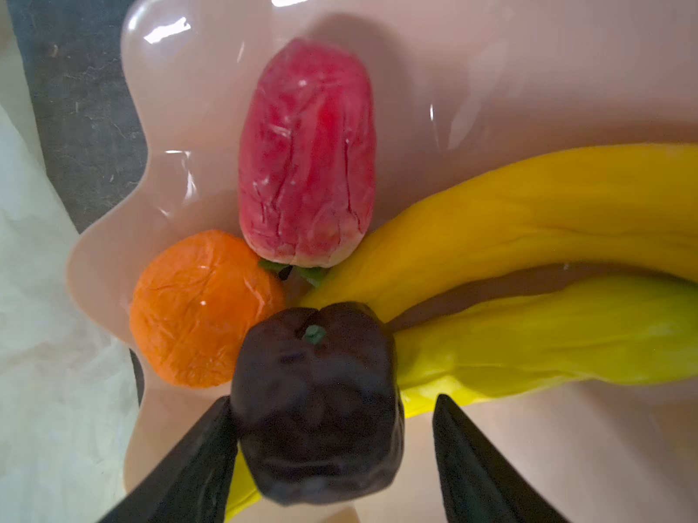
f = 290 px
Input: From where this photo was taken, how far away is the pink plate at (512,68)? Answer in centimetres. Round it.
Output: Around 8 centimetres.
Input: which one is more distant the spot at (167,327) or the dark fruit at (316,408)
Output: The spot at (167,327).
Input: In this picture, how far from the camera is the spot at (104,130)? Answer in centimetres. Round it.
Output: Around 19 centimetres.
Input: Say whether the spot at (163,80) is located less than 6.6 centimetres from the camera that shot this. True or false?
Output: False.
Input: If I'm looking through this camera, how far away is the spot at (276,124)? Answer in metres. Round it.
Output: Around 0.08 metres.
